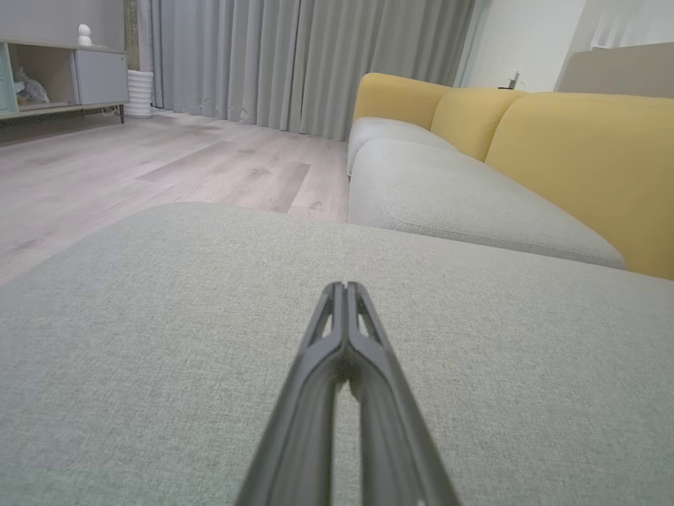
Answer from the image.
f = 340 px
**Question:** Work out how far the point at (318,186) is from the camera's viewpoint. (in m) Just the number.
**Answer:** 1.95

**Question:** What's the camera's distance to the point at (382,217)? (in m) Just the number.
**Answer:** 0.71

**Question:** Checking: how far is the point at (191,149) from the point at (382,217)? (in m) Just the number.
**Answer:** 1.92

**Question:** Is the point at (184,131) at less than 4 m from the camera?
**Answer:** yes

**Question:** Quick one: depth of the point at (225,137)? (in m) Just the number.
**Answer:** 2.75

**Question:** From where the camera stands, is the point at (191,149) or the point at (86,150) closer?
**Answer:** point at (86,150)

